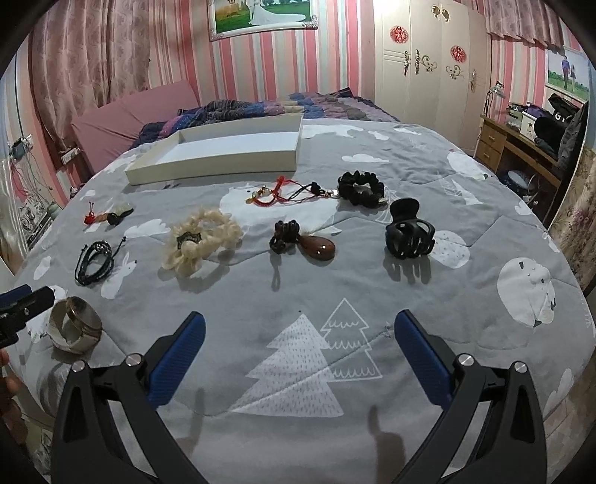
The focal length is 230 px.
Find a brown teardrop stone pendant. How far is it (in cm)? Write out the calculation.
Location: (321, 249)
Opposite edges: (299, 244), (335, 251)
Apparent span = √((335 − 299)² + (251 − 244)²) = 37 px
Real span ≈ 3.4 cm
Distance = focal length × real span / apparent span = 230 × 3.4 / 37 = 21.1 cm
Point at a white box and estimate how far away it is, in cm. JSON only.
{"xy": [255, 145], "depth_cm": 43.1}
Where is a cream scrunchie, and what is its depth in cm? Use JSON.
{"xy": [218, 231], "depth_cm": 19.3}
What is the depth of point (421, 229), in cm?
18.3
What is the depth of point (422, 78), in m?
1.755
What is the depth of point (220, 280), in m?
0.191
